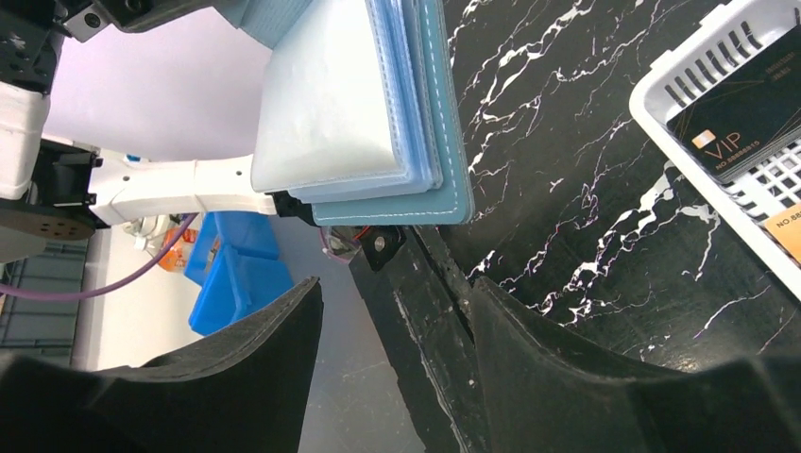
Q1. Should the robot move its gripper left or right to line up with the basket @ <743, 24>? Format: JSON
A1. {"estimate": "right"}

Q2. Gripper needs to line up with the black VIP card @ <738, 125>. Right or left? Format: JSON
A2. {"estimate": "right"}

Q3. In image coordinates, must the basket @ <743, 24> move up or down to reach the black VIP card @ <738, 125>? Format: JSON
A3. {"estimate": "down"}

